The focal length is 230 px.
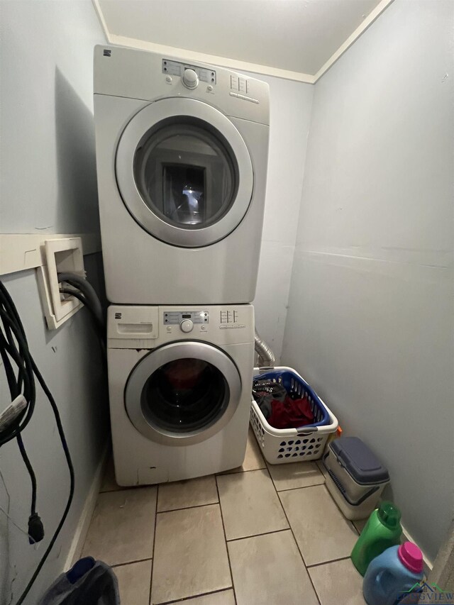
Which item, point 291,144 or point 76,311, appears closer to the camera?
point 76,311

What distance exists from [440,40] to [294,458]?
5.47ft

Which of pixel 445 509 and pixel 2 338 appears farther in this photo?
pixel 445 509

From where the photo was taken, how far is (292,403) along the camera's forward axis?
125 cm

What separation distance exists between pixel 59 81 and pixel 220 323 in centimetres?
86

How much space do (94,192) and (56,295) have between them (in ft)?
1.86

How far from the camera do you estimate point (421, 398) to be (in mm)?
780

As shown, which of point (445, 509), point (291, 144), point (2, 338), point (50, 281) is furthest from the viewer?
point (291, 144)

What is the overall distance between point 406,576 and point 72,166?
1.56 metres

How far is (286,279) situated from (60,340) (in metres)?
1.35

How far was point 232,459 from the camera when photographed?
102cm

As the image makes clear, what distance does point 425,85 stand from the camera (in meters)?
0.78

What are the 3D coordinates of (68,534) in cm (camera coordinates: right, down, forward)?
(-49, 72, 73)

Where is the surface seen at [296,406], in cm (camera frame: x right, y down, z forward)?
(36, 55, 123)

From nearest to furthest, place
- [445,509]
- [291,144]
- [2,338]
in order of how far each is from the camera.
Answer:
[2,338]
[445,509]
[291,144]

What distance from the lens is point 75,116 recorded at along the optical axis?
78 cm

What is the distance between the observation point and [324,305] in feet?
4.23

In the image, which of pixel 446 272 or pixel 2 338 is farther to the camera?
pixel 446 272

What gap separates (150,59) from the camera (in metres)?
0.67

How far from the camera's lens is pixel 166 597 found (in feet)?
2.32

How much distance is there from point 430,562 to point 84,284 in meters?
1.41

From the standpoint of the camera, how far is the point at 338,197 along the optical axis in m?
1.19

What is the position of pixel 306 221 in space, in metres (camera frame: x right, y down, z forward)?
(0.50, -0.50, 1.46)
